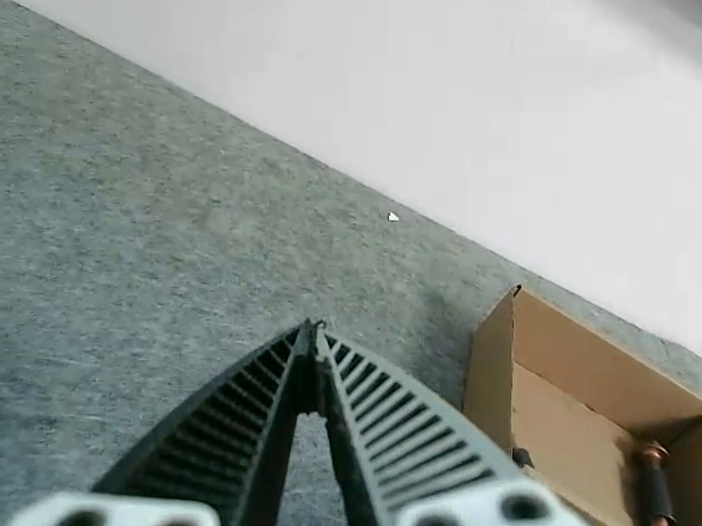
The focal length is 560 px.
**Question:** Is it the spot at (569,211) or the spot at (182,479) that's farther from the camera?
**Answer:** The spot at (569,211).

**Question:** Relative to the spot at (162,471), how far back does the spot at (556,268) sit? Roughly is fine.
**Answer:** 0.42 metres.

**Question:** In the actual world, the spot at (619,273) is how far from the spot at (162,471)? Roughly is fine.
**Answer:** 0.50 metres.

